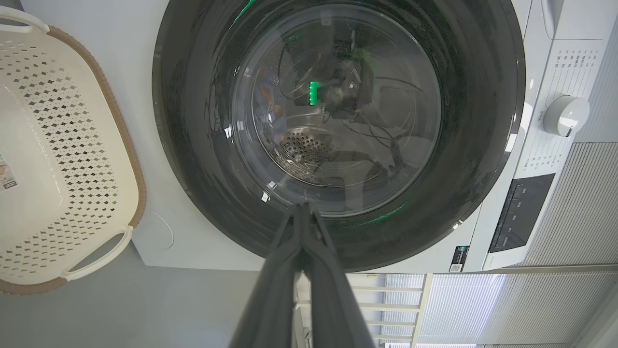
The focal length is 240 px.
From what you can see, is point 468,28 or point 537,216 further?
point 537,216

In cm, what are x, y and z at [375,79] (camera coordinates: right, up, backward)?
(9.0, 12.0, -32.0)

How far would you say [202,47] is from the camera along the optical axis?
11.22 inches

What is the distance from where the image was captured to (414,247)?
1.196 feet

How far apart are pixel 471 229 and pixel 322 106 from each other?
1.051 feet

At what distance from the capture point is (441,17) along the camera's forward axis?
0.255 m

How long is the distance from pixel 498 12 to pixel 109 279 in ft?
2.473

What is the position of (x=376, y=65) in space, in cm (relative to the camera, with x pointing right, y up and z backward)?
(9.1, 13.6, -31.4)

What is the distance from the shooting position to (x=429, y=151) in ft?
1.071

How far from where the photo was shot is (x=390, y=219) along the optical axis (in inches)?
14.34

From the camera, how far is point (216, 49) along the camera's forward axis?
0.955ft

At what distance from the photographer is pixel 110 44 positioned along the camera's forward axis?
321 mm

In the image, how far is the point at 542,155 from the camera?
32.7 centimetres

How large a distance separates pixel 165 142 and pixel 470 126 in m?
0.413

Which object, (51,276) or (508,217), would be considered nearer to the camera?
(51,276)

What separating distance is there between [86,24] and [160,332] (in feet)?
2.273

